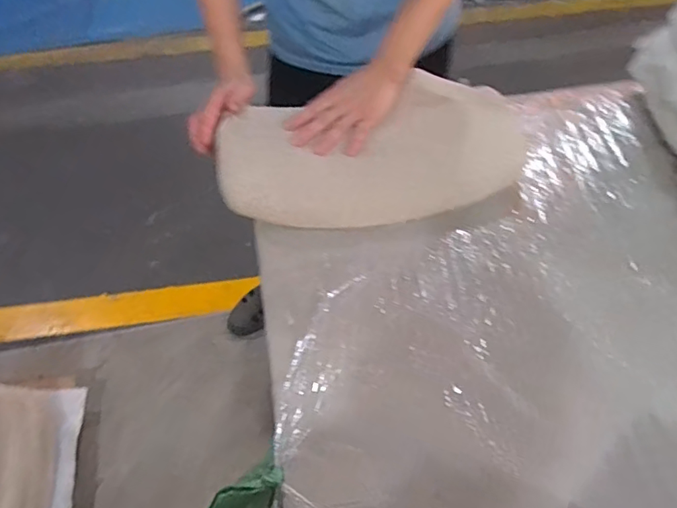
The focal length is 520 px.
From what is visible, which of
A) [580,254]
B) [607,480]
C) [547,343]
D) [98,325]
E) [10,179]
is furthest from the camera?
[10,179]

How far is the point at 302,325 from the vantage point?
680mm

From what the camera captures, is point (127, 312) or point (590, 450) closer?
point (590, 450)

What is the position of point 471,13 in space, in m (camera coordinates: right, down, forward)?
(0.532, -0.964, 2.092)

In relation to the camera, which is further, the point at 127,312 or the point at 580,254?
the point at 127,312

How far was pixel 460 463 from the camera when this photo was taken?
1.898 feet

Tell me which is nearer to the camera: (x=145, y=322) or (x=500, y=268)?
(x=500, y=268)

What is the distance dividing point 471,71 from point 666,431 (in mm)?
1790

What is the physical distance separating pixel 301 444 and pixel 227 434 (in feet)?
2.709

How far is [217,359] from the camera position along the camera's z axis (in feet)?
4.793

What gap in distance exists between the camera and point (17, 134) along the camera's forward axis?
1.806m

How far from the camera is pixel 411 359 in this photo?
2.101 ft

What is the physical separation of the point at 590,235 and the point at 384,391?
1.251ft

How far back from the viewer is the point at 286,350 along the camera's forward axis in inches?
26.10

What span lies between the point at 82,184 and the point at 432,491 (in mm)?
1701

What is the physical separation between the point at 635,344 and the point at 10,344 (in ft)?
5.123

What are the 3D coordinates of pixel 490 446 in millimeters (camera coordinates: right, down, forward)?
(171, 216, 585)

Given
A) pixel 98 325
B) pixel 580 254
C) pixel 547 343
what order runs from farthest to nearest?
pixel 98 325 > pixel 580 254 > pixel 547 343

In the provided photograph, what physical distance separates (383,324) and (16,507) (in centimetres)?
93.2

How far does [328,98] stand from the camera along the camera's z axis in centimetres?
78.9

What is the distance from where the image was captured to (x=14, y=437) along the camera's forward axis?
3.649ft

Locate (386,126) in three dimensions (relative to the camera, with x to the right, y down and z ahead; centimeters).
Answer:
(7.1, -18.9, 77.4)

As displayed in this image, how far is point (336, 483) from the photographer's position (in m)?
0.573
